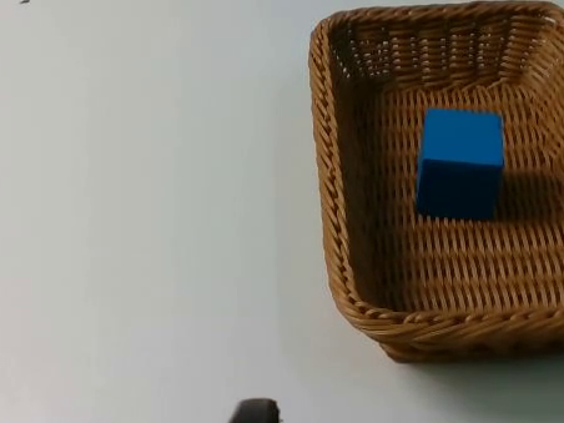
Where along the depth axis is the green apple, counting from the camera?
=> not in view
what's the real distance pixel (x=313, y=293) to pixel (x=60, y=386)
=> 6.4 in
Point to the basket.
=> (x=330, y=205)
